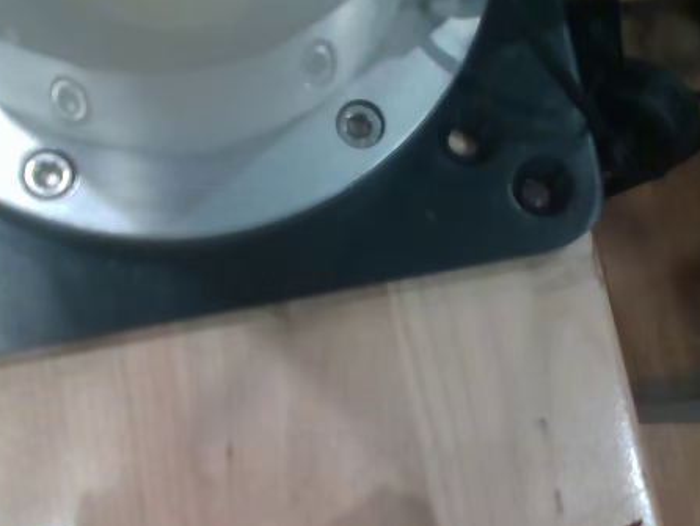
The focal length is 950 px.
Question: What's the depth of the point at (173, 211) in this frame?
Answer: 0.158 metres

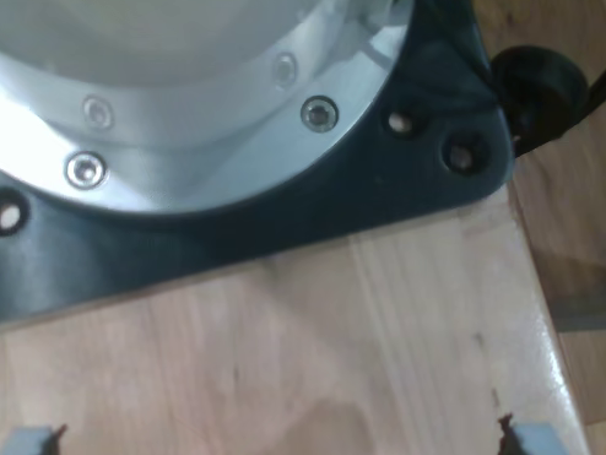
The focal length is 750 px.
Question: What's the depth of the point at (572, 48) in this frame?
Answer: 1.029 metres

